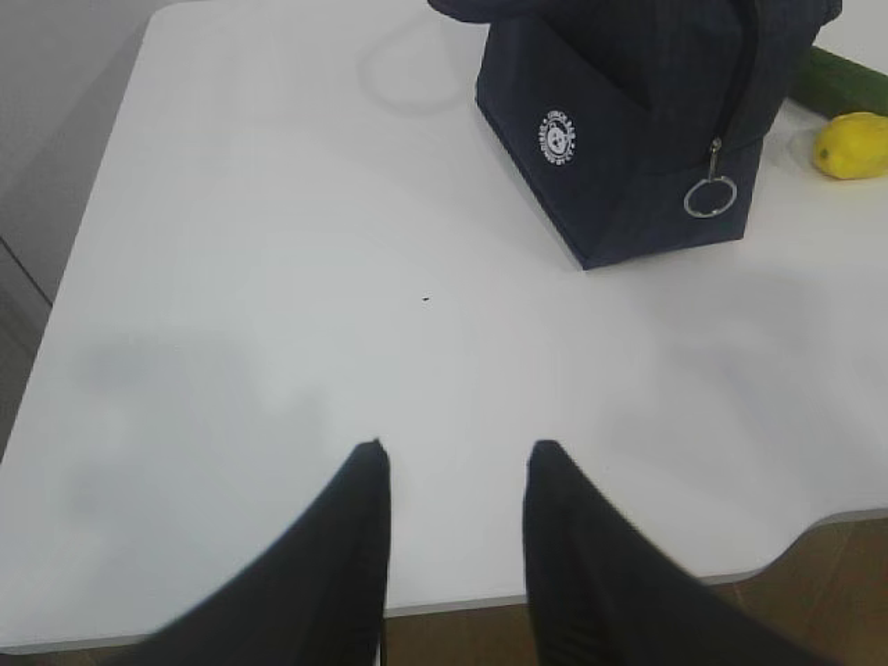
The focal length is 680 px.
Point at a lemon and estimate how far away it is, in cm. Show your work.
Position in the image: (852, 144)
Edges: (850, 114), (850, 178)
Size in the image = 178 − 114 = 64 px
True size ≈ 4.5 cm
Distance = focal length × true size ÷ size in the image = 680 × 4.5 ÷ 64 = 47.8 cm
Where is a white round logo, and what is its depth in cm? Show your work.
Position in the image: (557, 131)
Edges: (557, 111), (557, 164)
Size in the image = 164 − 111 = 53 px
True size ≈ 3.4 cm
Distance = focal length × true size ÷ size in the image = 680 × 3.4 ÷ 53 = 43.6 cm
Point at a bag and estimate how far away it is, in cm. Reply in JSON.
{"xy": [630, 110], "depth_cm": 37.7}
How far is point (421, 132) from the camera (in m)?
0.56
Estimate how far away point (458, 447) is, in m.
0.39
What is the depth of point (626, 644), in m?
0.06
